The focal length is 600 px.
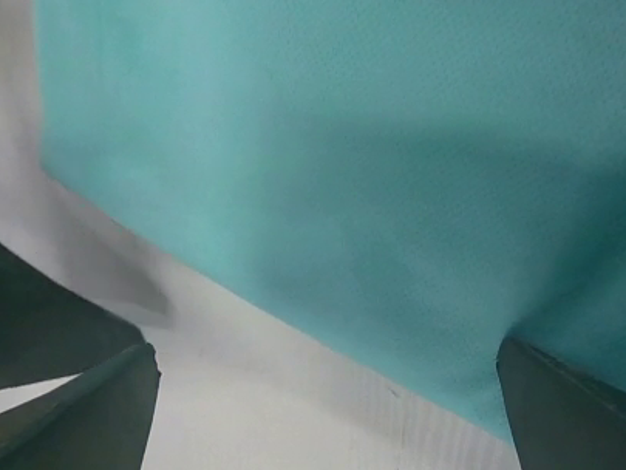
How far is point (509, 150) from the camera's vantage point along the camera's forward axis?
136 millimetres

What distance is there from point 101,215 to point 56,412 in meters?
0.166

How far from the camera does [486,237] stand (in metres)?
0.144

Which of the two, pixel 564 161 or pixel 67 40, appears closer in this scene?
pixel 564 161

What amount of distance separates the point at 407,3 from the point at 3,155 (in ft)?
0.754

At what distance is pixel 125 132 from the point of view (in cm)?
22.5

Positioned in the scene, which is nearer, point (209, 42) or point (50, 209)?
point (209, 42)

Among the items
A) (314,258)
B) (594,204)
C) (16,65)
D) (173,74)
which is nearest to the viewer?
(594,204)

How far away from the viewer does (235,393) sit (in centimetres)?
22.3

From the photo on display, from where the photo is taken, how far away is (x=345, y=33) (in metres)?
0.158

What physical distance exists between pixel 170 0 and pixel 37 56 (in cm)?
7.8

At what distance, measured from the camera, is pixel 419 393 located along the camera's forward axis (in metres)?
0.169

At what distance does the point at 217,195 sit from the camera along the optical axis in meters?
0.204

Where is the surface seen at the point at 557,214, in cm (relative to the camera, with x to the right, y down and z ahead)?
(5.4, -0.5, 13.2)

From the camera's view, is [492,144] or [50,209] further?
[50,209]

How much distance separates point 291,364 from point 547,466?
0.102 meters

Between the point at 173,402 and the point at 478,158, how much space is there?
168 millimetres

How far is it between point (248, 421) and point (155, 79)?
0.125m

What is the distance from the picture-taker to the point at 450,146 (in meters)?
0.146

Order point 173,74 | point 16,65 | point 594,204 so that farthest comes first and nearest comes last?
point 16,65 > point 173,74 > point 594,204

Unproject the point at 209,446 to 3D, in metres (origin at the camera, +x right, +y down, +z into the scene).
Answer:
(-0.042, 0.085, 0.239)

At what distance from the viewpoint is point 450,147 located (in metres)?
0.146

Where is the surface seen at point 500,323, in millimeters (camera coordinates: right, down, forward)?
(47, 22, 147)
